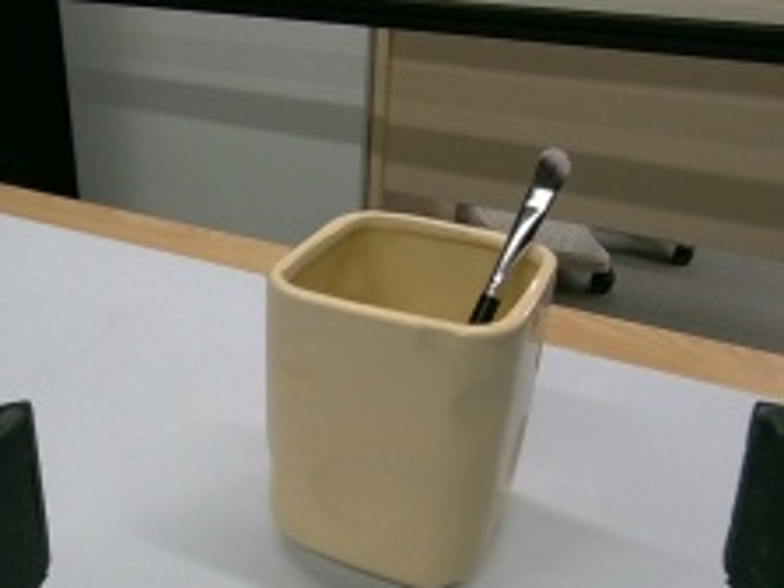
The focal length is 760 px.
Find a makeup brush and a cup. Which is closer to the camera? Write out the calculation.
Makeup brush: pixel (551, 166), depth ≈ 25.6 cm
Cup: pixel (397, 379), depth ≈ 22.2 cm
Depths: 22.2 < 25.6
Closer to the camera: cup
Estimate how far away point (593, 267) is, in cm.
186.8
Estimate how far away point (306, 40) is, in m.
1.495
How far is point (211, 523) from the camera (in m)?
0.299
